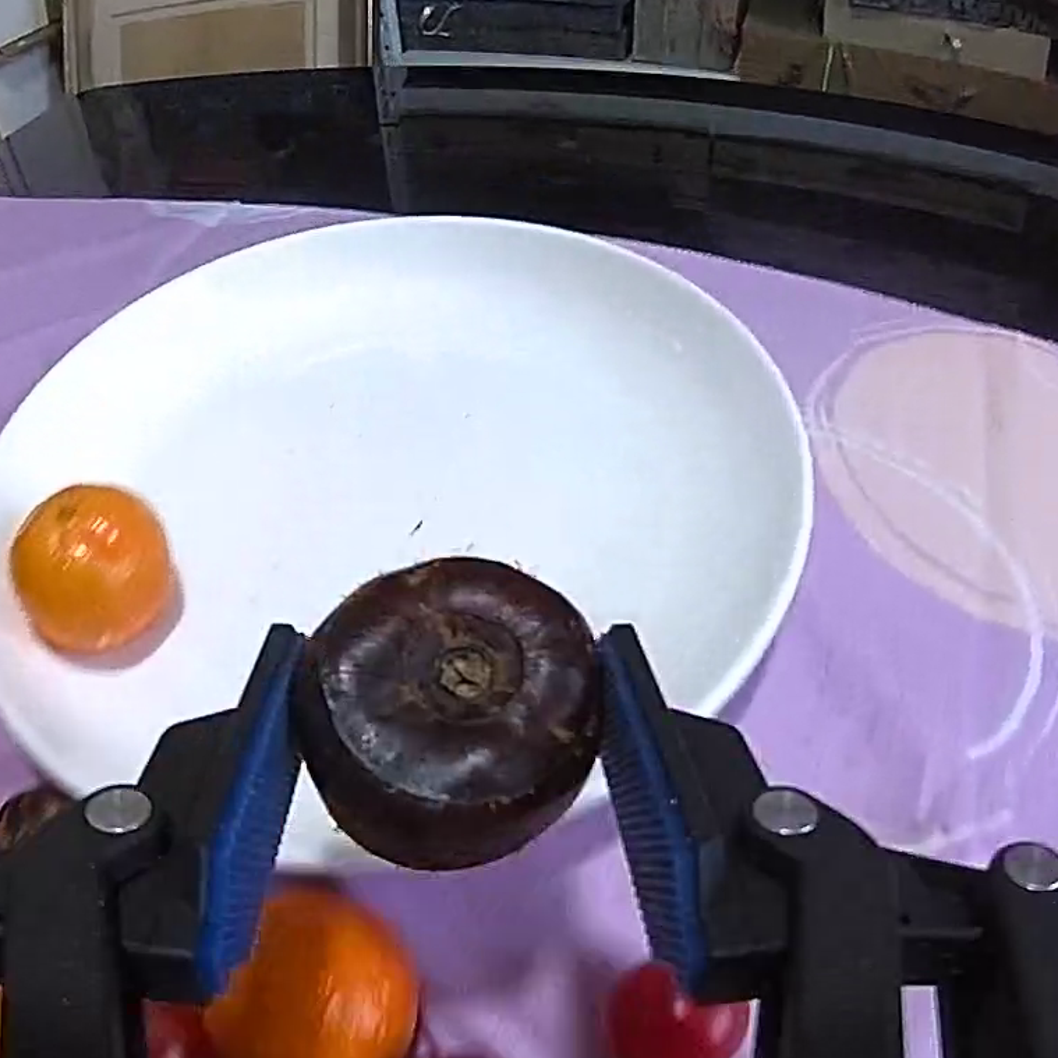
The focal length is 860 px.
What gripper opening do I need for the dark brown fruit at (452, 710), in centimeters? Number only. 4.1
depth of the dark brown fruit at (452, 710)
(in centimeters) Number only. 10.5
